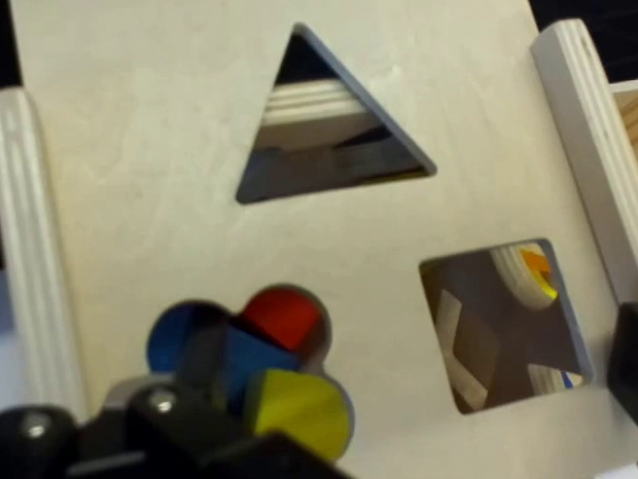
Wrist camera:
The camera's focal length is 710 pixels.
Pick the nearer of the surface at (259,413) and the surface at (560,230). The surface at (259,413)
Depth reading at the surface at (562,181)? 17.7 cm
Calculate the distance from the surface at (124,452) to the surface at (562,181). 12.1 cm
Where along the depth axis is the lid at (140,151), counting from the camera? 15.1 cm
